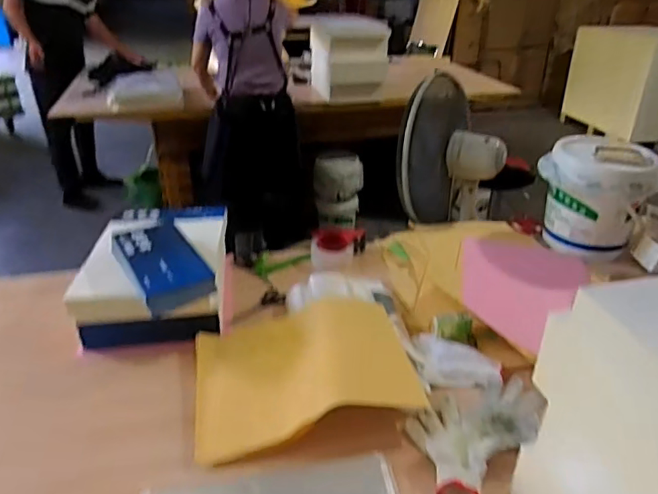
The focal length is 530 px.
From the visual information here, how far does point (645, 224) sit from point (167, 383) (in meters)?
1.18

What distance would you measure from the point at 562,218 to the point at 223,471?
99.2cm

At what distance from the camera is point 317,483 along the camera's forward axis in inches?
30.09

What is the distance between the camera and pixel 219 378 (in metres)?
0.91

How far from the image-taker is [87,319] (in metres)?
0.99

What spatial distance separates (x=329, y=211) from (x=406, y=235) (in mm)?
1411

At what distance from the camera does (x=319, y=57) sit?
2681 millimetres

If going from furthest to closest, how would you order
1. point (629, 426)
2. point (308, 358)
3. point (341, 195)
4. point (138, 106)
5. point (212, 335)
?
point (341, 195), point (138, 106), point (212, 335), point (308, 358), point (629, 426)

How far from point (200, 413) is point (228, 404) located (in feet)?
0.15

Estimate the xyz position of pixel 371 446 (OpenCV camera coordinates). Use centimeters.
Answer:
(6.7, 31.0, 81.9)

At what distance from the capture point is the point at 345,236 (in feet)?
4.25

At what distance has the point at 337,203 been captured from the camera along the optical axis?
9.056ft

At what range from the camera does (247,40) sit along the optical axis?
7.250 feet

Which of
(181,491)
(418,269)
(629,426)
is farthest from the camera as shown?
(418,269)

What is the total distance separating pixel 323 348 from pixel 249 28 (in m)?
1.71

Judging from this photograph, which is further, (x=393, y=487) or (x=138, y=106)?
(x=138, y=106)

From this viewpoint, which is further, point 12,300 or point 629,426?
point 12,300

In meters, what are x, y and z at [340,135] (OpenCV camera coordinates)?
(0.060, -0.561, 2.661)

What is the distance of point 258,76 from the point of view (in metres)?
2.24

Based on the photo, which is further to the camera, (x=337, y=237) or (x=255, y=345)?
(x=337, y=237)

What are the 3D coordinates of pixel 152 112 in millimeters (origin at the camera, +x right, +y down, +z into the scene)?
(-788, -601, 2398)

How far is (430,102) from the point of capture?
1.39 meters

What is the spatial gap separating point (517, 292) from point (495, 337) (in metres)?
0.22
